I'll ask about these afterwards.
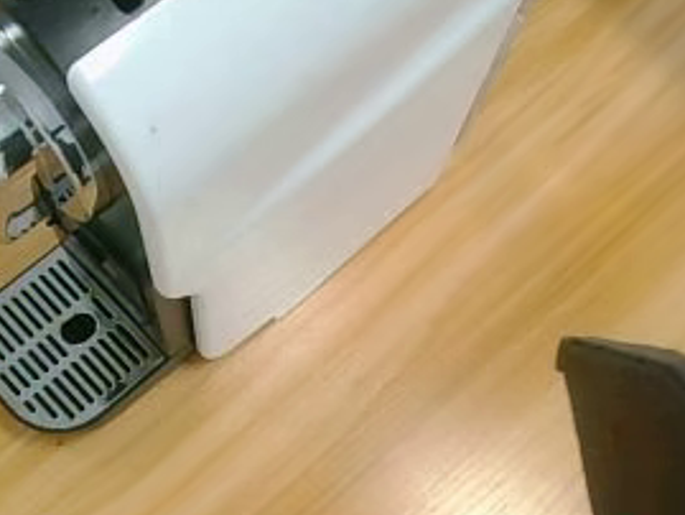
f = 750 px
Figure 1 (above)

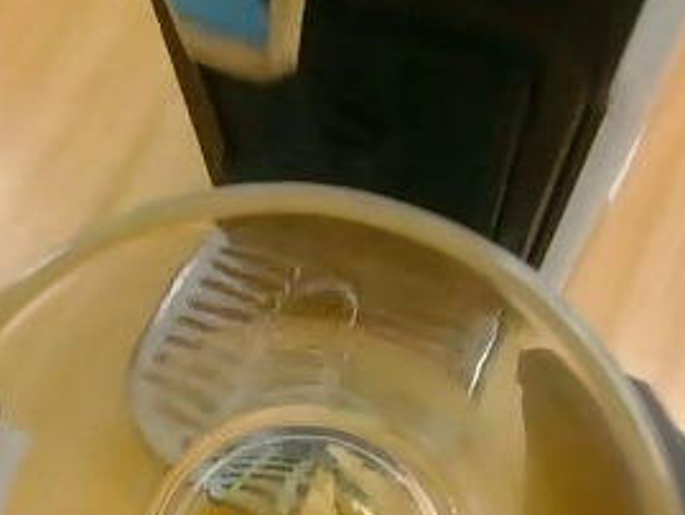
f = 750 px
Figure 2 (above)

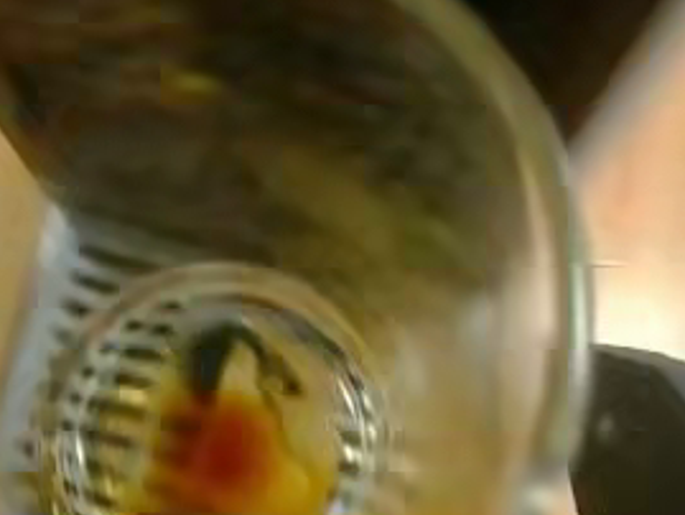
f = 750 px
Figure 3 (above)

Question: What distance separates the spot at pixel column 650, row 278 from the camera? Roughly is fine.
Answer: 18 centimetres.

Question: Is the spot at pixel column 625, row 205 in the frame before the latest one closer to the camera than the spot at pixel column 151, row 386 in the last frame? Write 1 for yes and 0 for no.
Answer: 0

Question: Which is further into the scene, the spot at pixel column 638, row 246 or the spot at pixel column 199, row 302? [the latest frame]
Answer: The spot at pixel column 638, row 246.

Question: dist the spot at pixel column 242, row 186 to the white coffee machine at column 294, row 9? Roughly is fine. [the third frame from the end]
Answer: 6 centimetres.

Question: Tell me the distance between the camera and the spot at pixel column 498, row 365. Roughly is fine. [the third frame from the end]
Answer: 42 centimetres.

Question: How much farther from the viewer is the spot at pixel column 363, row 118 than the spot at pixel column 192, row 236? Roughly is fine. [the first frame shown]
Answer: 4 centimetres.

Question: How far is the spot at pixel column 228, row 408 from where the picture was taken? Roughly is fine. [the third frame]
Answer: 13 centimetres.

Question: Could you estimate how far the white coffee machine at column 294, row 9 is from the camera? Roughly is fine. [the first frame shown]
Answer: 24 centimetres.

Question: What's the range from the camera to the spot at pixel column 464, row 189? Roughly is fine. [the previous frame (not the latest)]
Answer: 17 centimetres.

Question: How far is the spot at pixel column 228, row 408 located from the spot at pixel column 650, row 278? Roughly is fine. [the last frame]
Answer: 10 centimetres.

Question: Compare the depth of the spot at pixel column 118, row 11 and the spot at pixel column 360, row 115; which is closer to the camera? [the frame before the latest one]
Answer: The spot at pixel column 360, row 115.

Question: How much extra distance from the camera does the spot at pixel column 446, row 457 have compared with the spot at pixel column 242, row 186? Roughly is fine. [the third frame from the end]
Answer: 12 centimetres.

